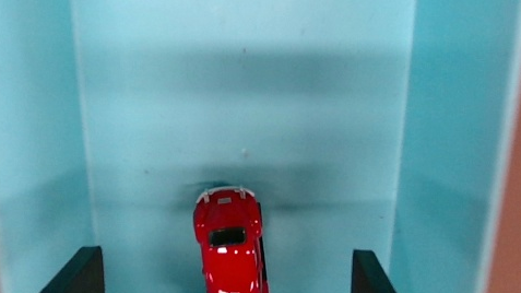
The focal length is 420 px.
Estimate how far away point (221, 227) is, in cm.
26.6
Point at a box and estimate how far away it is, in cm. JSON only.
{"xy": [18, 60], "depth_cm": 21.0}
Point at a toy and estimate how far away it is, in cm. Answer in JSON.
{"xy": [232, 258], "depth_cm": 26.6}
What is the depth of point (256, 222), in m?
0.27
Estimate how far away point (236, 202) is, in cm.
28.1
